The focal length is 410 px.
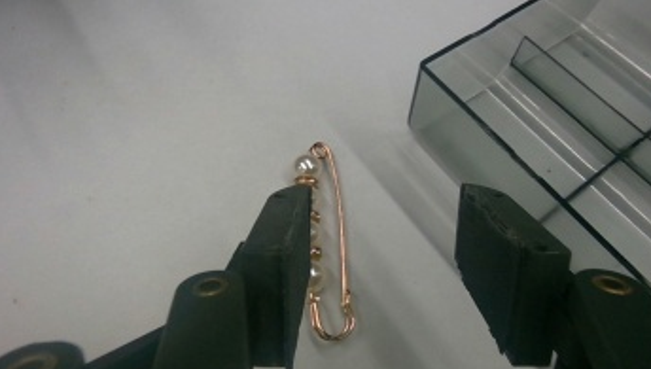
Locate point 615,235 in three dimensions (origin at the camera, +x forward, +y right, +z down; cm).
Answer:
(15.1, 11.2, 2.0)

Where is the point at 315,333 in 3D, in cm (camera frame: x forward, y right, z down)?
(14.0, -0.3, 5.1)

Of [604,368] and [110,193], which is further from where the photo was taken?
[110,193]

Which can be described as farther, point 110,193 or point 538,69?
point 538,69

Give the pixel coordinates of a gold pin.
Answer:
[343, 241]

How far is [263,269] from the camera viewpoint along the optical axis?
0.07 meters

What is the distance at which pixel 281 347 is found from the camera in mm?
71

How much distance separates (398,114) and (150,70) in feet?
0.38

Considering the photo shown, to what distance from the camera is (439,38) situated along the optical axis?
20.1 cm

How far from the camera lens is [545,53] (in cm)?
19.0

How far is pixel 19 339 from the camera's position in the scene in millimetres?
142

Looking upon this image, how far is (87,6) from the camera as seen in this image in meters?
0.22

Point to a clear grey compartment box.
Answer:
(477, 99)

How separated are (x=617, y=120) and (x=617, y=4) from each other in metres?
0.06

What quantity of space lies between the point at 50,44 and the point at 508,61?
8.48 inches

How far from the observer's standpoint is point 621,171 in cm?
16.3

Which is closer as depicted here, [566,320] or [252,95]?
[566,320]

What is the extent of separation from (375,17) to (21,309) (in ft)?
0.63

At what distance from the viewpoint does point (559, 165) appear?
16.5 cm
